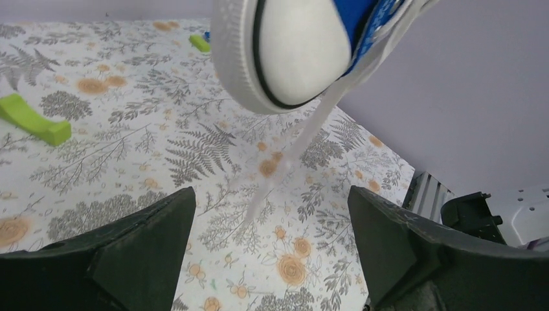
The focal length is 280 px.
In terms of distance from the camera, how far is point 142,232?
89 mm

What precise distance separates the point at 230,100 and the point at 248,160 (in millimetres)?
159

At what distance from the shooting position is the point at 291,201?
456 mm

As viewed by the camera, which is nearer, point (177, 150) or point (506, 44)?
point (177, 150)

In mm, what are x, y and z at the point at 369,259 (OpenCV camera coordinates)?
(39, 42, 116)

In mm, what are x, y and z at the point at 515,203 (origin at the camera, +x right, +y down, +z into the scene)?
(319, 59, 366)

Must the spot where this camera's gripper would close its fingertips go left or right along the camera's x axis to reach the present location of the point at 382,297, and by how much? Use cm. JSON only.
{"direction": "right", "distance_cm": 4.2}

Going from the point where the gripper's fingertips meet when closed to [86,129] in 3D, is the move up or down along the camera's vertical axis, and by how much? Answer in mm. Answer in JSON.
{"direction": "up", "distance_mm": 59}

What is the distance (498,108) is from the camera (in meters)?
0.603

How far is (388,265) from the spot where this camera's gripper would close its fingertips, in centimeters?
7.0

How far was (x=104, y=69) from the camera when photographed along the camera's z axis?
47.5 centimetres

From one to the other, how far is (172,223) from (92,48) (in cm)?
52.9

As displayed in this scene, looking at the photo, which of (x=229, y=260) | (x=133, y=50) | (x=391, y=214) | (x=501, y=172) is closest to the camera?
(x=391, y=214)

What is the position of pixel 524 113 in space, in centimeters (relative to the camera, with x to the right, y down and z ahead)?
(52.6, -9.5, 58.3)

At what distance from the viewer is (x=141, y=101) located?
461mm

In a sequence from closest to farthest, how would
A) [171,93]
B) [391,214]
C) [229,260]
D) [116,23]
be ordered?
[391,214] < [229,260] < [171,93] < [116,23]

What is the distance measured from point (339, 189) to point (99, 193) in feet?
1.269

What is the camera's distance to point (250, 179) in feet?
1.477

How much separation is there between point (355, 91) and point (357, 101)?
0.029 metres

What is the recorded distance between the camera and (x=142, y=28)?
2.006 feet

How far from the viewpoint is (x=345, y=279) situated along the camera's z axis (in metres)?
0.398

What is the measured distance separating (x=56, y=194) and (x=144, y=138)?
136 mm

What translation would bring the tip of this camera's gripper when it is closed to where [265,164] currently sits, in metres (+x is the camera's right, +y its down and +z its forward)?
(-0.016, -0.009, 0.340)

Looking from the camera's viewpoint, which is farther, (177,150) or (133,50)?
(133,50)

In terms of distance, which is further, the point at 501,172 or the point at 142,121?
the point at 501,172

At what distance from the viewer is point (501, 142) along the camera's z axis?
62.4 cm

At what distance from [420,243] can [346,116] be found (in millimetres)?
706
